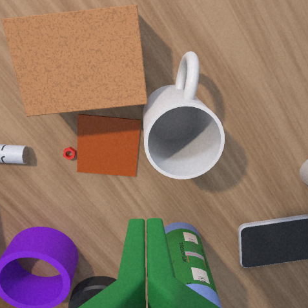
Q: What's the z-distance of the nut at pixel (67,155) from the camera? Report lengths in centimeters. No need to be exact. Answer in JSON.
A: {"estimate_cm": 34}
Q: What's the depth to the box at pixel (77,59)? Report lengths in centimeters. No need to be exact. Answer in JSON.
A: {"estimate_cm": 24}
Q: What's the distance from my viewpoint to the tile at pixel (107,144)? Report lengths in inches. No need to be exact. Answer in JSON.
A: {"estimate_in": 13}
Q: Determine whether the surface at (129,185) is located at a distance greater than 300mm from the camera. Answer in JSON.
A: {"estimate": true}
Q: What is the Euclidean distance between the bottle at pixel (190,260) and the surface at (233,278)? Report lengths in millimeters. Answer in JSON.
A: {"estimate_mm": 147}
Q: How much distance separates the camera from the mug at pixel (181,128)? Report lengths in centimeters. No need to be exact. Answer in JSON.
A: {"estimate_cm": 33}
